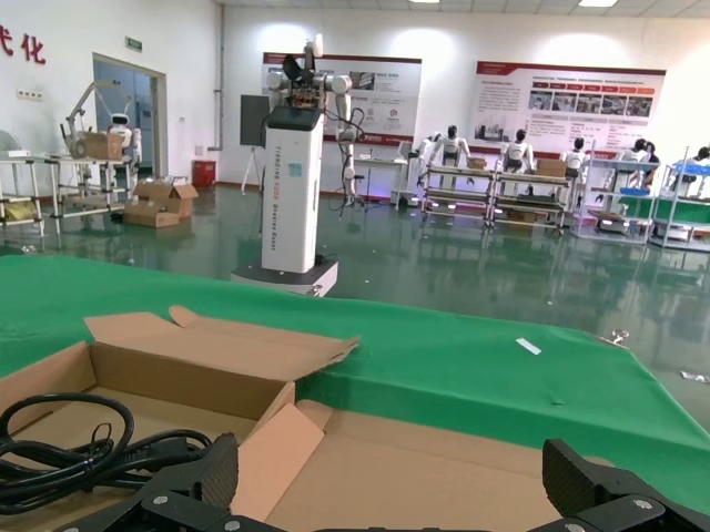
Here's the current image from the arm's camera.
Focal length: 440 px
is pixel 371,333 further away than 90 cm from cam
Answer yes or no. no
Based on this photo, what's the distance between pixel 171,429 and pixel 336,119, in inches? 100.1 in
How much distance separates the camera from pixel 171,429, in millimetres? 425 mm
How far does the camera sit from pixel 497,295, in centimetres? 338.1 cm
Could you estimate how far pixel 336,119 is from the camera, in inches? 107.0 in
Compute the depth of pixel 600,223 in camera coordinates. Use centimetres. 576.6 cm
